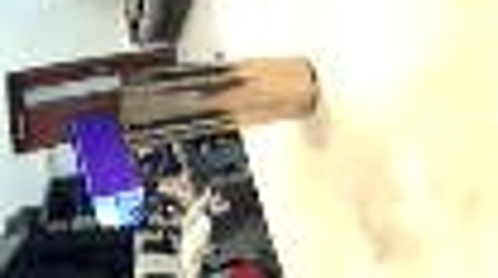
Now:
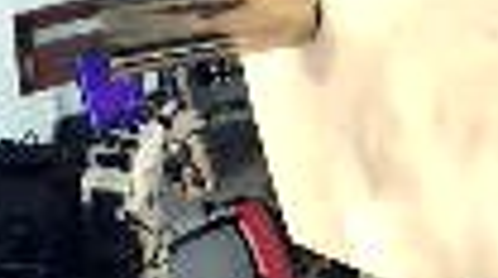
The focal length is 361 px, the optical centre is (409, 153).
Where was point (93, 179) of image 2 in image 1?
[145, 265]
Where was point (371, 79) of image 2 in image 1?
[368, 150]
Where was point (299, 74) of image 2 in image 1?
[298, 146]
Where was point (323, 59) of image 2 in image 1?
[321, 133]
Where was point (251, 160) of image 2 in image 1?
[244, 223]
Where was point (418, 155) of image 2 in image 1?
[416, 219]
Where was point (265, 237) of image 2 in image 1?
out of view
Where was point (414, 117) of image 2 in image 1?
[409, 184]
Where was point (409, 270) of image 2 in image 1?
out of view
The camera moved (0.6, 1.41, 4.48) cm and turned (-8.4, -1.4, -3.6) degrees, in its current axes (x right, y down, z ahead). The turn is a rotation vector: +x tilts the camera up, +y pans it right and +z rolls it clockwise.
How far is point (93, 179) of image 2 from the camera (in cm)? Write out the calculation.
Match in image 1: (145, 265)
Lens distortion: too large to triangulate
Depth by eye: about 17.7 cm
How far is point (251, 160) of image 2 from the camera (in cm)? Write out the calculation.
Match in image 1: (244, 223)
Lens distortion: too large to triangulate
Depth by eye: about 260.2 cm
